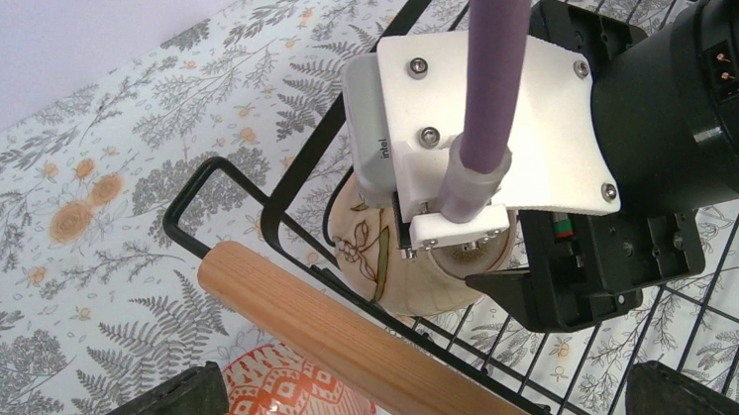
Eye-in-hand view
Operator: The beige bowl @ (369, 259) is on the left or the right of the end effector? Tell me briefly.
Robot: Aligning the TCP with the beige bowl @ (369, 259) requires a shift to the left.
Operator: The beige bowl @ (369, 259): still ahead of the fingertips after they advance 29 centimeters in the direction they face?
Robot: No.
